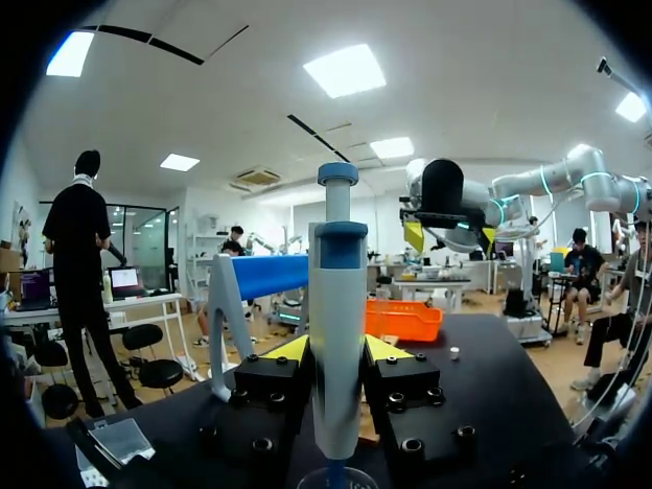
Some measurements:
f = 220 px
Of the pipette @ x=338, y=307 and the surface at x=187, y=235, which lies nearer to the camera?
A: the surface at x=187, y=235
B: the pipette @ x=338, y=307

B

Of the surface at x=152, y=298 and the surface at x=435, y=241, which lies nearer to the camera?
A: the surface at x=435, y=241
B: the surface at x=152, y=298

B

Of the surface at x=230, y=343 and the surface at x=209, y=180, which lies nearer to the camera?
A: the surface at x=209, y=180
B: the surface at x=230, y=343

B

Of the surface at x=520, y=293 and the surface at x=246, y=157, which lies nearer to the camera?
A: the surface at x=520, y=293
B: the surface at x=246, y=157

A

